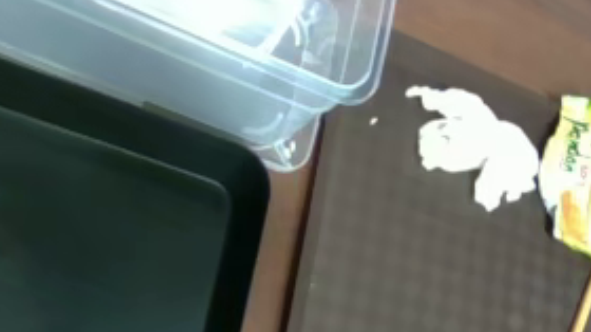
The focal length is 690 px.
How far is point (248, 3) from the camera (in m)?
0.466
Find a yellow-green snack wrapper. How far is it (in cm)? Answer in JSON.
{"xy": [581, 146], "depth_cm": 52.0}
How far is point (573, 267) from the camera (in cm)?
51.5
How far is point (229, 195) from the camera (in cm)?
42.1
